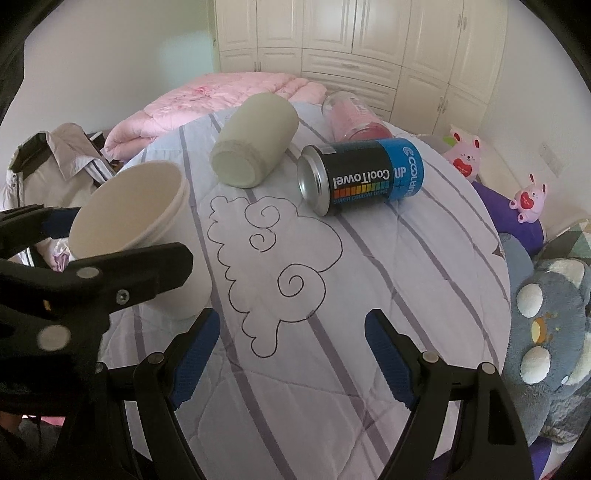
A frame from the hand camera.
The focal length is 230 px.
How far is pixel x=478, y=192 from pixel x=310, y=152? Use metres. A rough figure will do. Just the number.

0.61

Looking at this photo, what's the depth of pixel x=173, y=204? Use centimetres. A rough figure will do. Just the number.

8

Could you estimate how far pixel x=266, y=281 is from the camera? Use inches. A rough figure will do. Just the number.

6

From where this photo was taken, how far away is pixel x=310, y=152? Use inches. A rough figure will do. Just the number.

7

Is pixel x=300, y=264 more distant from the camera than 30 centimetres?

no

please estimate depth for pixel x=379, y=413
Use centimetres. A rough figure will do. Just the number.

11

